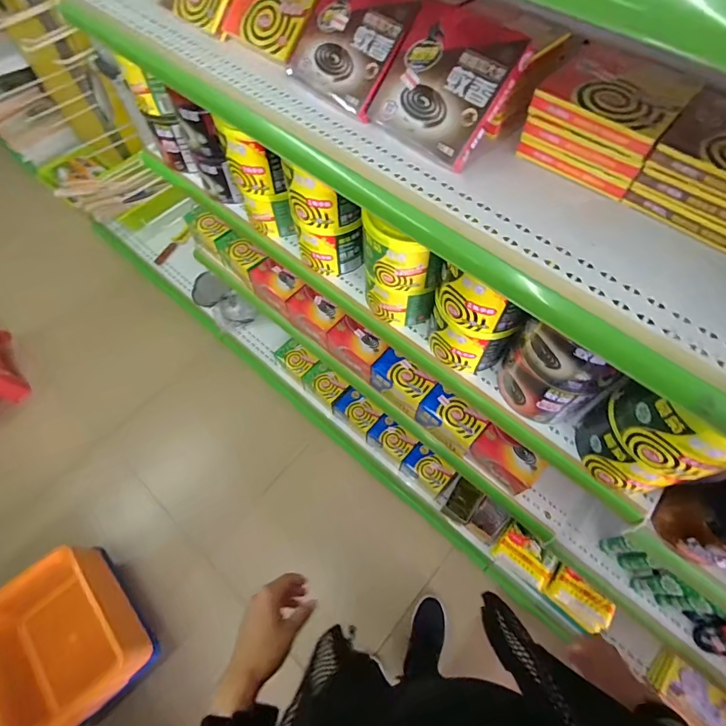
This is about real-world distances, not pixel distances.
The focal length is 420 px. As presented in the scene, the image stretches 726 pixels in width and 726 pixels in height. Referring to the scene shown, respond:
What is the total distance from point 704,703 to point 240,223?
174.5 cm

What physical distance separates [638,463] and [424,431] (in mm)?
527

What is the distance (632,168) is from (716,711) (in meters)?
1.513

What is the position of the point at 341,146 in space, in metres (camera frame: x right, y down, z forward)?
(-0.027, -0.271, 0.521)

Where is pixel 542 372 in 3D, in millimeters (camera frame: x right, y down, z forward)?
(235, 12, 545)

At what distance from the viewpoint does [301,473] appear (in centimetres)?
174.7

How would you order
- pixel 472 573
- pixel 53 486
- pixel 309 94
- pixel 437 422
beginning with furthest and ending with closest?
pixel 53 486
pixel 472 573
pixel 437 422
pixel 309 94

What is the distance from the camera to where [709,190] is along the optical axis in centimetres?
41.8

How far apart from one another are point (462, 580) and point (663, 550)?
102.6 centimetres

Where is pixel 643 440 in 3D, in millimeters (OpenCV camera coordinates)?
(334, 93, 496)

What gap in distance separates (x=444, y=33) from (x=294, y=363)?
114.2cm

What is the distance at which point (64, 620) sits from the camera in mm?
1195

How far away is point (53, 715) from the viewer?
1.118 meters

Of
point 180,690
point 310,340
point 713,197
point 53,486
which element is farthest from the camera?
point 53,486

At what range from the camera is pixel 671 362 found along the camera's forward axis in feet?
1.254

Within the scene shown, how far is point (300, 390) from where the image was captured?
62.19 inches

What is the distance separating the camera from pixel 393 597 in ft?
5.109

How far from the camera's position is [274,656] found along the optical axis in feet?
1.594

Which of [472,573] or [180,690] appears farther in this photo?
[472,573]

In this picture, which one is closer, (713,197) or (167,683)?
(713,197)

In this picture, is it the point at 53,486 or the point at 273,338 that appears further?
the point at 53,486

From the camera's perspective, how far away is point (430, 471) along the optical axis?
132.0 centimetres

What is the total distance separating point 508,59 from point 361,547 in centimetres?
159.6
